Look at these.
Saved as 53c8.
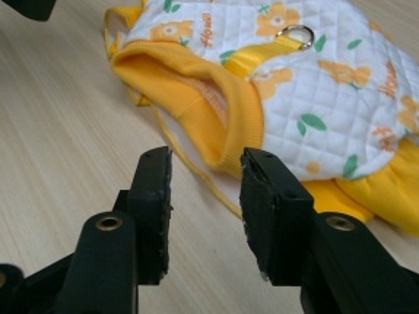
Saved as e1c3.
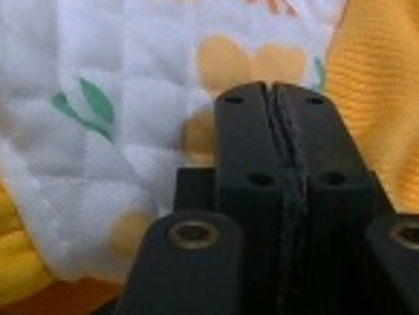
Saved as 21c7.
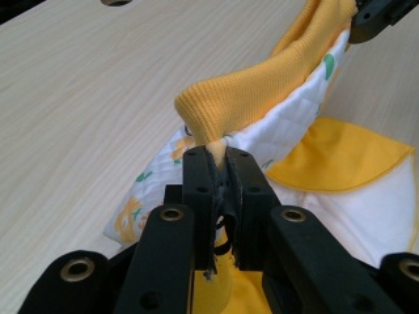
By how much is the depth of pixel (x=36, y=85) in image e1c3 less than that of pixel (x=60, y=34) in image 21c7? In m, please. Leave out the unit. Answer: 0.274
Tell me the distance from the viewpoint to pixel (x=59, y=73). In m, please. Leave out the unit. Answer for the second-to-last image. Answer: 0.083
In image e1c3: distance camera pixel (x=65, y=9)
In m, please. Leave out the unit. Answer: 0.092
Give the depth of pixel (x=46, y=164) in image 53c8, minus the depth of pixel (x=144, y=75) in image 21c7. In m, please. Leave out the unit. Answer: -0.128
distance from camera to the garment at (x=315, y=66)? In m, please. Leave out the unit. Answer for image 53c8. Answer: 0.185
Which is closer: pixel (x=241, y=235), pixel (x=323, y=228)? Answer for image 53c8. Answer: pixel (x=323, y=228)
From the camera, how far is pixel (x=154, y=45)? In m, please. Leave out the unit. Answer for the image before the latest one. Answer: 0.090
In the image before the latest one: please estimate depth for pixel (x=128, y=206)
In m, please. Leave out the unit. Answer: 0.085
